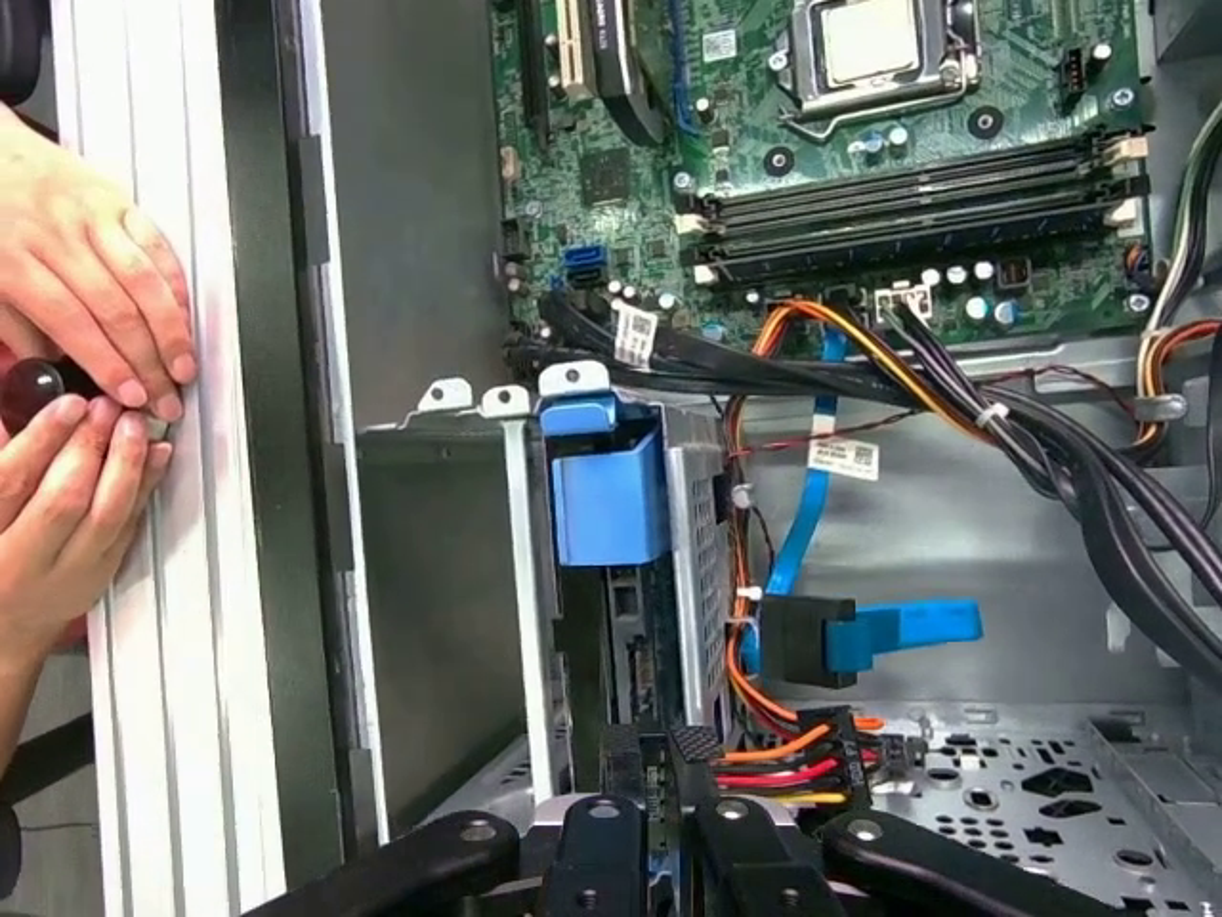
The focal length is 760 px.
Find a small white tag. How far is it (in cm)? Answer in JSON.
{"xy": [837, 457], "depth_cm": 26.2}
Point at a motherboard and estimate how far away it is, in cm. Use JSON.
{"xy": [715, 157], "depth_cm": 31.4}
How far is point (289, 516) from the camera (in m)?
0.188
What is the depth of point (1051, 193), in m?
0.272
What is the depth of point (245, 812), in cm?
42.0
